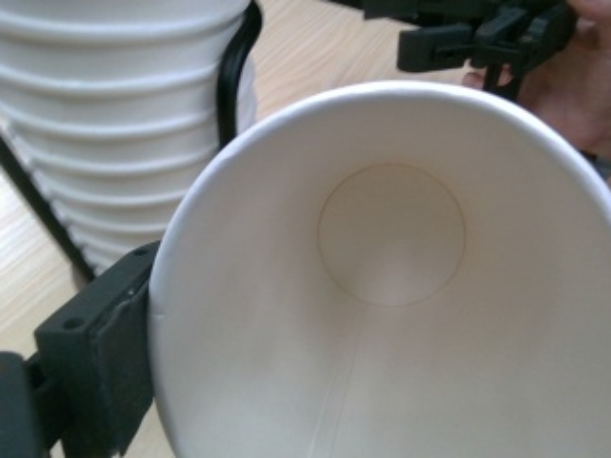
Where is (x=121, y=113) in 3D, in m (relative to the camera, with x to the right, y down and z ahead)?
(-0.053, -0.033, 0.121)

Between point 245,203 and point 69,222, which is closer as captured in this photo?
point 245,203

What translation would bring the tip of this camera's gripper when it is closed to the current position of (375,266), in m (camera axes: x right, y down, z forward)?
(0.006, 0.004, 0.016)

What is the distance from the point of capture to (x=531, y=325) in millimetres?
84

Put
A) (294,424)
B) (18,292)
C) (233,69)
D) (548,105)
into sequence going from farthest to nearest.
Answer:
1. (548,105)
2. (18,292)
3. (233,69)
4. (294,424)

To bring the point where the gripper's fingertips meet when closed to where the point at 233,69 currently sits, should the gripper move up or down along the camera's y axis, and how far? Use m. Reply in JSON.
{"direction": "up", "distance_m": 0.055}

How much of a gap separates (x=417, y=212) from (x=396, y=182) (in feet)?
0.037

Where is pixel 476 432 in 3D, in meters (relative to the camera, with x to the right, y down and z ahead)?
(0.036, 0.043, 0.085)

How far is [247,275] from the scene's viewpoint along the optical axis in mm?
94

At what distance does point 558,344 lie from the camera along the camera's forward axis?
0.251 feet

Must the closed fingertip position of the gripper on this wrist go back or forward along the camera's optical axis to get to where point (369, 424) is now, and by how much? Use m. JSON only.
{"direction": "back", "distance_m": 0.018}

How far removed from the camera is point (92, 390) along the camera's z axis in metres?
0.063

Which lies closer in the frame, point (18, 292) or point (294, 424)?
point (294, 424)

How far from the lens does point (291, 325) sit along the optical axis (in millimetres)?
106

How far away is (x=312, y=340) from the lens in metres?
0.110

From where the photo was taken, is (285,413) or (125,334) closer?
(125,334)

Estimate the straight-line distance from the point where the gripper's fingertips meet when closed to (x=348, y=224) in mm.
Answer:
15

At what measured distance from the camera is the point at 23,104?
0.121m

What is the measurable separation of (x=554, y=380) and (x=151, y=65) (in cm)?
12.2

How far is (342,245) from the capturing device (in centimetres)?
12.8

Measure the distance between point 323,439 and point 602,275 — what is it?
6.5cm

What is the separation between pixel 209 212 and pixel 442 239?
72 millimetres

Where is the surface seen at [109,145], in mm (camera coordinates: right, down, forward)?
(-59, -25, 128)

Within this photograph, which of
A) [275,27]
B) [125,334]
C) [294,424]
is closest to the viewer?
[125,334]

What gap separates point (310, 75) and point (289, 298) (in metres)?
0.318

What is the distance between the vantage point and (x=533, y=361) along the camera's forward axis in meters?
0.081

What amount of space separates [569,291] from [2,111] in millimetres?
155
